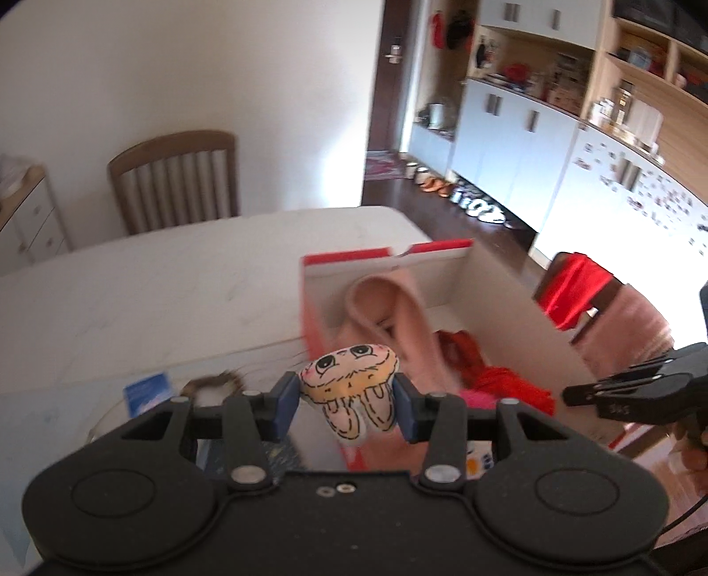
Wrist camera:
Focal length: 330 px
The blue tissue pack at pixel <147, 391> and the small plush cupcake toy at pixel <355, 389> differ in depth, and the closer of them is the small plush cupcake toy.
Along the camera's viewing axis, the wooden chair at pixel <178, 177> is 95.2 cm out.
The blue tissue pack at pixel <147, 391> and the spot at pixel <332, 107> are 114.2 cm apart.
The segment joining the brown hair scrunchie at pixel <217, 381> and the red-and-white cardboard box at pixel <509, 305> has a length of 31.2 cm.
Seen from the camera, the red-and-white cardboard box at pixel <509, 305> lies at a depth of 32.2 cm.
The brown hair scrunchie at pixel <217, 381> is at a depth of 30.7 cm.
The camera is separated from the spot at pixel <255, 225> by 52.8 cm.
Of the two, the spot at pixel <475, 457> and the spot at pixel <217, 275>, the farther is the spot at pixel <217, 275>.
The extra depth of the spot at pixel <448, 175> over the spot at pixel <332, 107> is 139.7 cm.
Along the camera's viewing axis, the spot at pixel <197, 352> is 34.1 cm out.
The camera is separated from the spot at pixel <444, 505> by 5.1 cm.
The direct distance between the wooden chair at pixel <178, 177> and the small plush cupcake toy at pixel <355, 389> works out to 110.7 cm.
